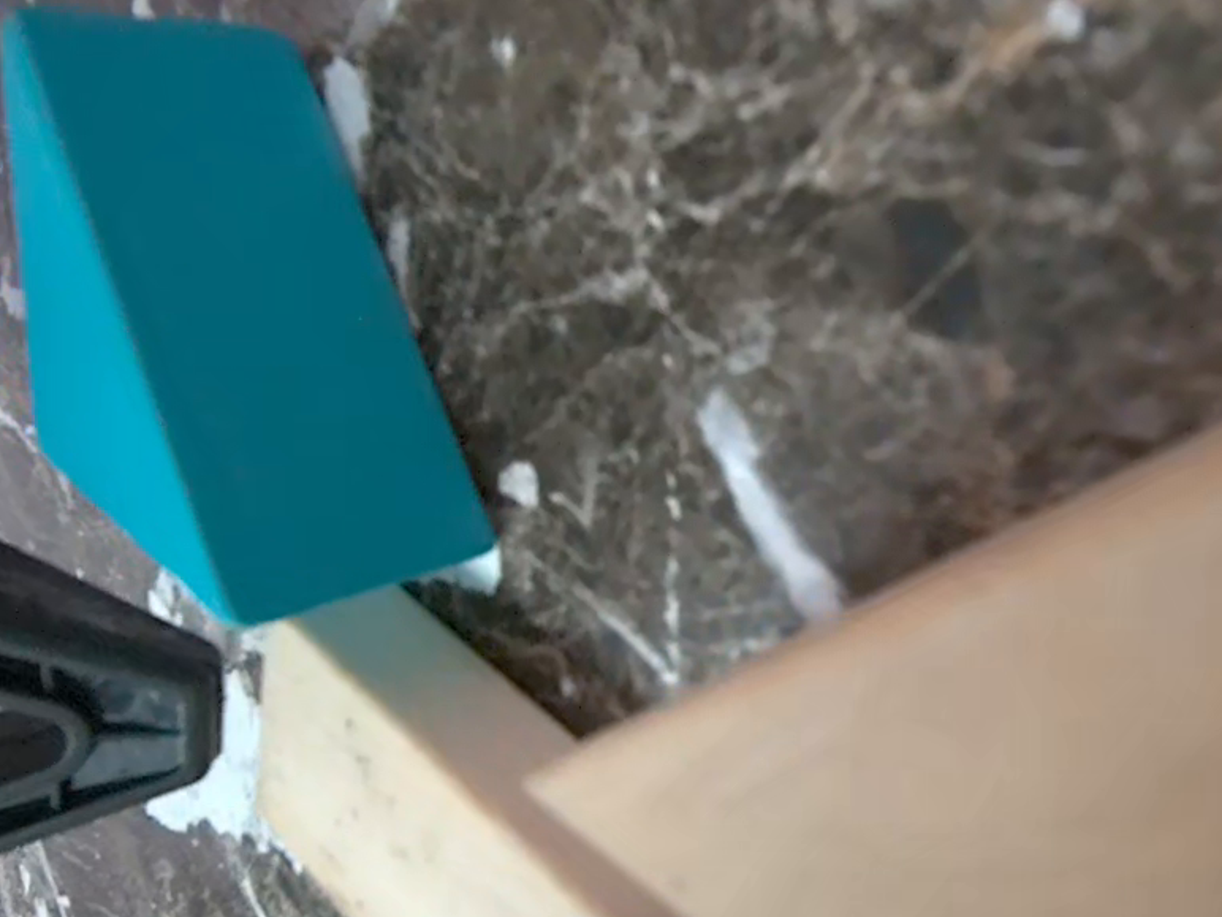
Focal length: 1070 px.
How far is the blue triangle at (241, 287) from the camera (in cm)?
10.2
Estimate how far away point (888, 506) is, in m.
0.08
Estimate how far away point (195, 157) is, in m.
0.10
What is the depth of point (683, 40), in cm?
8.4
